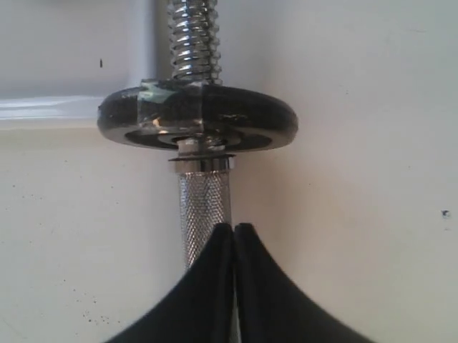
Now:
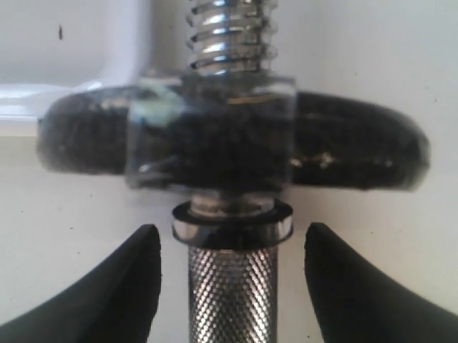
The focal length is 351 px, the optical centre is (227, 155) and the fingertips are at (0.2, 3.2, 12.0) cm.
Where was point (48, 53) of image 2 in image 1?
[93, 76]
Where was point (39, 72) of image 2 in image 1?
[88, 88]
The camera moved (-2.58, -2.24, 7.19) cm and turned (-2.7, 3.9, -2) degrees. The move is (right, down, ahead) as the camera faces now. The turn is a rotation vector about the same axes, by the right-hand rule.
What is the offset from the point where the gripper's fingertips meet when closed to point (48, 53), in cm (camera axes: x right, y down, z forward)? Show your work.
Same point in image 1: (93, 76)
Lens distortion: small
Corrected for the turn = (93, 76) rotated by (2.7, -3.9, 2) degrees = (66, 51)
Disparity in x = 66 - 48 = 18 px
Pixels from centre = 66 - 227 = -161 px
Depth = (focal length * move right - pixels from centre * move ahead) / disparity = (351 * (-2.58) - (-161) * 7.19) / 18 = (-905.58 - (-1157.59)) / 18 = 252.01 / 18 = 14.0 cm
Right of the camera = (x - centre x) * depth / focal length = (48 - 227) * 14.0 / 351 = -7.1 cm
Down from the camera = (y - centre y) * depth / focal length = (53 - 155) * 14.0 / 351 = -4.1 cm
From the fingertips = (right, down, depth) - fingertips = (-7.1, -4.1, 14.0) - (0.2, 3.2, 12.0) = (-7.3, -7.3, 2.0) cm
If I closed now, would that point be between the fingertips? no
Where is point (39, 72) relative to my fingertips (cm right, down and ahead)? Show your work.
Same point in image 1: (88, 88)
Lens distortion: small
Corrected for the turn = (88, 88) rotated by (2.7, -3.9, 2) degrees = (61, 63)
Disparity in x = 61 - 39 = 22 px
Pixels from centre = 61 - 227 = -166 px
Depth = (focal length * move right - pixels from centre * move ahead) / disparity = (351 * (-2.58) - (-166) * 7.19) / 22 = (-905.58 - (-1193.54)) / 22 = 287.96 / 22 = 13.1 cm
Right of the camera = (x - centre x) * depth / focal length = (39 - 227) * 13.1 / 351 = -7.0 cm
Down from the camera = (y - centre y) * depth / focal length = (72 - 155) * 13.1 / 351 = -3.1 cm
From the fingertips = (right, down, depth) - fingertips = (-7.0, -3.1, 13.1) - (0.2, 3.2, 12.0) = (-7.2, -6.3, 1.1) cm
If I closed now, would that point be between the fingertips? no
